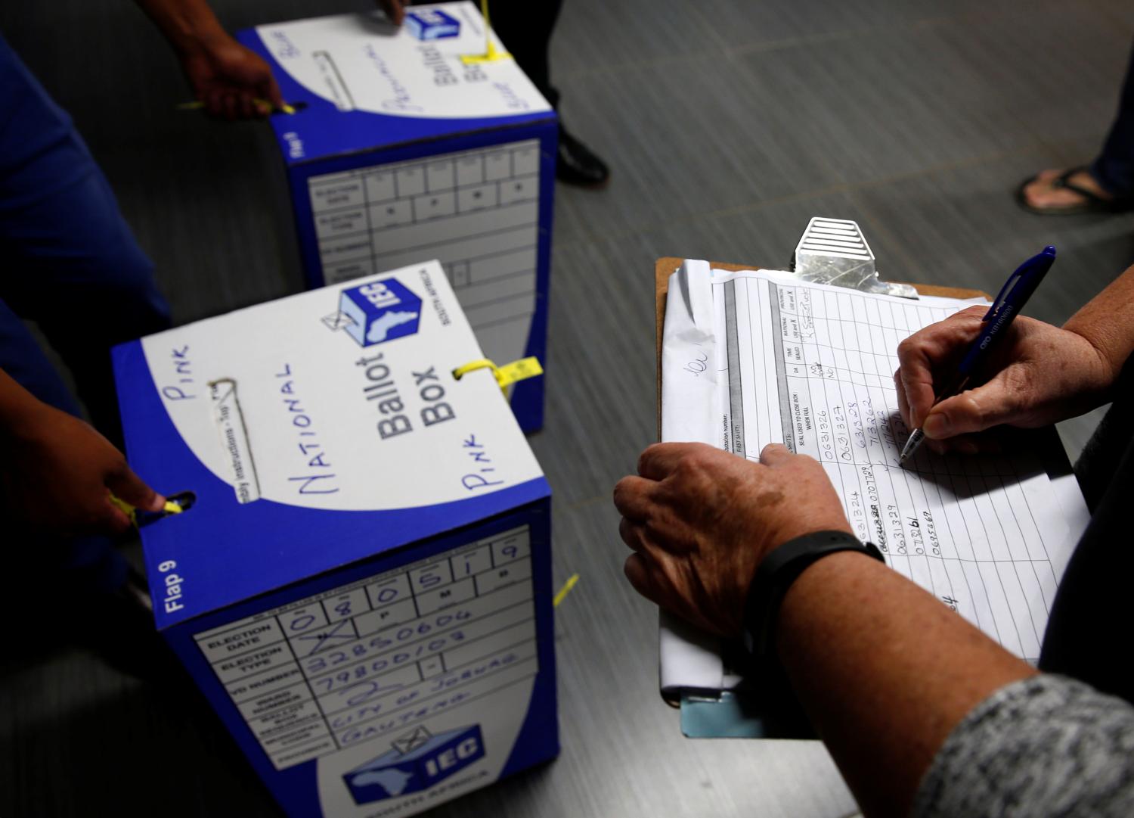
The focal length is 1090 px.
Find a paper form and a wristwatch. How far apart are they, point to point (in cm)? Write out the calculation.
Paper form: at (859, 439), depth: about 66.5 cm
Wristwatch: at (784, 579), depth: about 56.3 cm
Gap across the image: about 9.6 cm
Depth gap = 66.5 - 56.3 = 10.2 cm
Straight-line distance = sqrt(gap across the image^2 + depth gap^2) = sqrt(9.6^2 + 10.2^2) = 14.0 cm
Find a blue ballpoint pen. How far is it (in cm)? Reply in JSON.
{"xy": [991, 329], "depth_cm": 64.0}
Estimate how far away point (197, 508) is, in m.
0.784
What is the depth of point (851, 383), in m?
0.693
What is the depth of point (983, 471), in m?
0.662
